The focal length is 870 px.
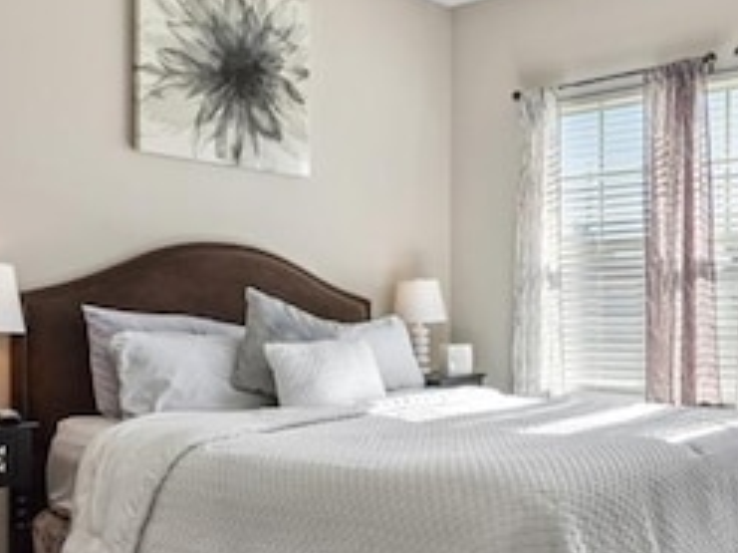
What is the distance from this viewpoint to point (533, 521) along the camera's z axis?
1.79 m

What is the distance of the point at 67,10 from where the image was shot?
146 inches

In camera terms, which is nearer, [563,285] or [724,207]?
[724,207]

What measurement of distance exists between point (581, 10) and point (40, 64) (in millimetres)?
2634

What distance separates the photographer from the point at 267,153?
4323mm

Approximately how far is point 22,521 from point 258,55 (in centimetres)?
228

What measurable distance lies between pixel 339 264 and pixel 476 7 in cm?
181

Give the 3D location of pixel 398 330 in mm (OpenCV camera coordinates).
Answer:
(170, 262, 4190)

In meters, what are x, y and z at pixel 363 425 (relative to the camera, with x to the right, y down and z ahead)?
(0.00, 0.48, 2.83)

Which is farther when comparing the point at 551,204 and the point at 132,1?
the point at 551,204

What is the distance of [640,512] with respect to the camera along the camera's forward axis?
6.62 feet

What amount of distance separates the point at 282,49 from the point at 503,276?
170 centimetres

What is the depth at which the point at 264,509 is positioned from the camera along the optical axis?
2.36 metres

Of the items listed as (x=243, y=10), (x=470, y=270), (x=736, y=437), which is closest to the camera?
(x=736, y=437)

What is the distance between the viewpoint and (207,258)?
13.2 feet

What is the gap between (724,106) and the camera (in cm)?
396

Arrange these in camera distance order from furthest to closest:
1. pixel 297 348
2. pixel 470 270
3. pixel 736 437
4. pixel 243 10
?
pixel 470 270, pixel 243 10, pixel 297 348, pixel 736 437

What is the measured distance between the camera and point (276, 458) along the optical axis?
95.1 inches

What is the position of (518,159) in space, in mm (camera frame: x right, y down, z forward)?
(869, -657, 4864)

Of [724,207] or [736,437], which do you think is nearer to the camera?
[736,437]

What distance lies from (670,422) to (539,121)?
2.43m

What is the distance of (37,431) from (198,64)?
170cm

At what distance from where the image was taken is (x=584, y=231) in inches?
180
